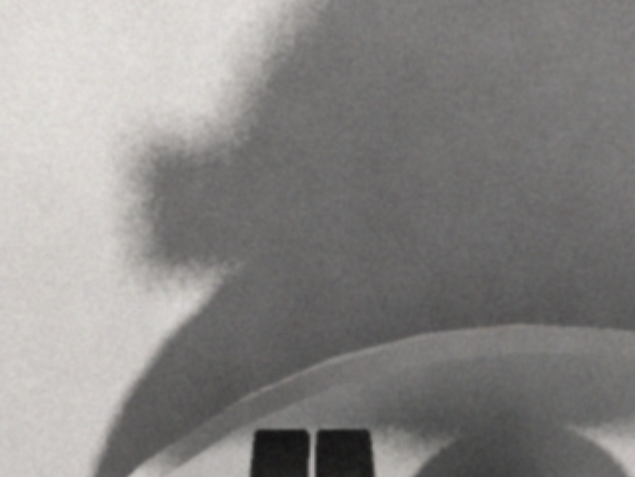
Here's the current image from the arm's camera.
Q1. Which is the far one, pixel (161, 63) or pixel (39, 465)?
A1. pixel (39, 465)

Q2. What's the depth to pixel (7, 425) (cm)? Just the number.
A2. 16.0

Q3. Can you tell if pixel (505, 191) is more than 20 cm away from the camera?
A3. No

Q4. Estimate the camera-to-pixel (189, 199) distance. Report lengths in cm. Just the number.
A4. 14.7

